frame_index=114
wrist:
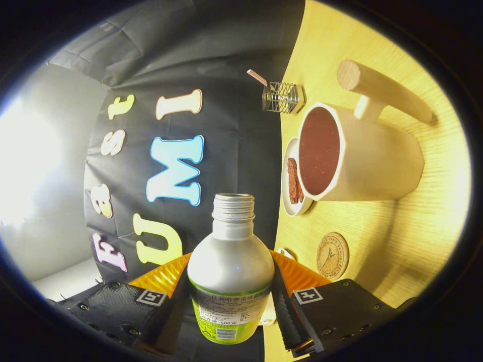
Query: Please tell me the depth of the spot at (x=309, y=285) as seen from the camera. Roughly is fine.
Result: ~8 centimeters
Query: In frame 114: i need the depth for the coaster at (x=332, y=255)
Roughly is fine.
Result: ~20 centimeters
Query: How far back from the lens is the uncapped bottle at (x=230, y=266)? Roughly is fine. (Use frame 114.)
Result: ~9 centimeters
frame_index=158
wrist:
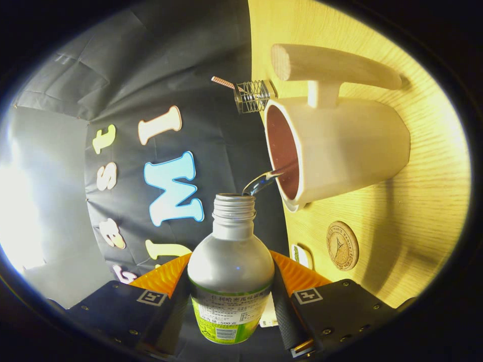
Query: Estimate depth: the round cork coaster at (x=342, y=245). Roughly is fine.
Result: ~19 centimeters
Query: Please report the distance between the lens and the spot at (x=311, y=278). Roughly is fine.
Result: ~8 centimeters
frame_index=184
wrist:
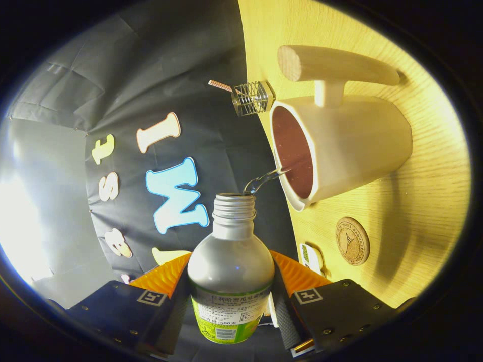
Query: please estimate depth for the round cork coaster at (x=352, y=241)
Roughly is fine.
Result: ~19 centimeters
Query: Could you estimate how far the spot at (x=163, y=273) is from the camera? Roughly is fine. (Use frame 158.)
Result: ~9 centimeters
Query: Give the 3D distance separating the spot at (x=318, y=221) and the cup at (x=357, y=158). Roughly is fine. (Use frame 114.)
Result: ~24 centimeters
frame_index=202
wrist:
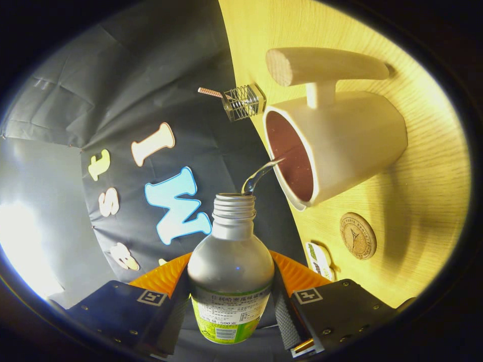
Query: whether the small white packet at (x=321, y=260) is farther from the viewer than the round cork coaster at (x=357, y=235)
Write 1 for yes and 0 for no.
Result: 1
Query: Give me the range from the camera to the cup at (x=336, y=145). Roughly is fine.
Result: ~8 centimeters
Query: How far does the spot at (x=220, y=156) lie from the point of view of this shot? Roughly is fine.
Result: ~71 centimeters
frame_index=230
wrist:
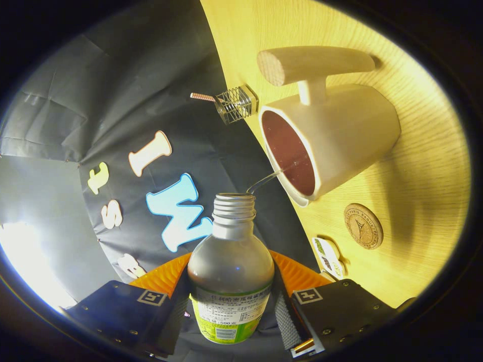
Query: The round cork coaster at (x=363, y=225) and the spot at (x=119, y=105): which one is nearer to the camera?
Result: the round cork coaster at (x=363, y=225)
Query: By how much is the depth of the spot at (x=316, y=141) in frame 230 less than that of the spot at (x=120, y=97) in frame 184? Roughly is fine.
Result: 62 centimeters
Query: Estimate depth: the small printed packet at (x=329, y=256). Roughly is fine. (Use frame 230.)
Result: ~33 centimeters
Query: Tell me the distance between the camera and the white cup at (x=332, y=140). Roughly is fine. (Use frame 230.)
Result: ~8 centimeters
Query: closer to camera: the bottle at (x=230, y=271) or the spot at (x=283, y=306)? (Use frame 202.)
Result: the spot at (x=283, y=306)
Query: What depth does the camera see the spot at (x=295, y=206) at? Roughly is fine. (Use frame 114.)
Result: ~40 centimeters
